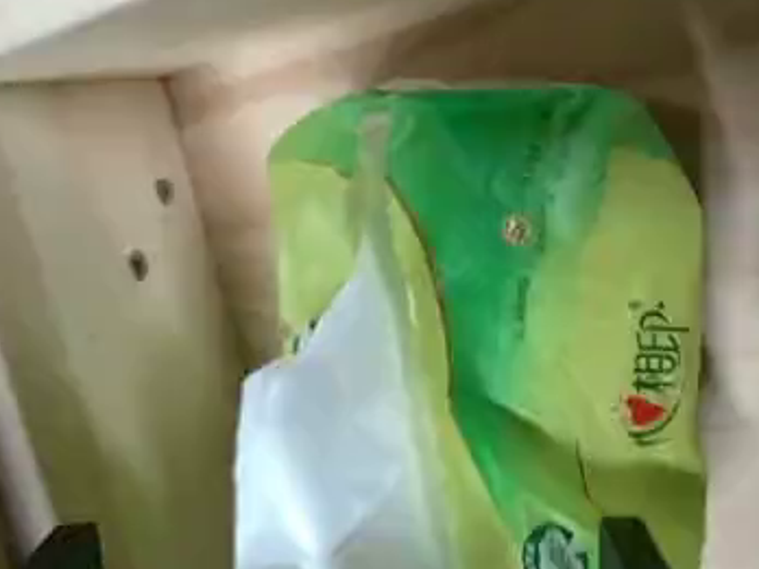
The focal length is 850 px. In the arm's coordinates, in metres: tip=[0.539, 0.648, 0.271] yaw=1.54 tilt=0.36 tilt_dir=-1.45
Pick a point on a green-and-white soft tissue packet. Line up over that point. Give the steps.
Green-and-white soft tissue packet: at (489, 358)
Spot straight below the gripper: (357, 528)
Offset right in the image ≈ 0.017 m
Offset up in the image ≈ 0.028 m
Image right, in the arm's axes = (cos(yaw), sin(yaw)) = (cos(1.54), sin(1.54)) = (0.031, 1.000)
Image up, in the arm's axes = (-sin(yaw), cos(yaw)) = (-1.000, 0.031)
Move = offset right · image right + offset up · image up = 0.017 · (0.031, 1.000) + 0.028 · (-1.000, 0.031) = (-0.027, 0.018) m
Target = tip + move = (0.539, 0.648) + (-0.027, 0.018) = (0.512, 0.666) m
Distance to move = √((-0.027)² + 0.018²) = 0.032 m
Already lined up (within 0.02 m)? 0.032 ≥ 0.02, so no
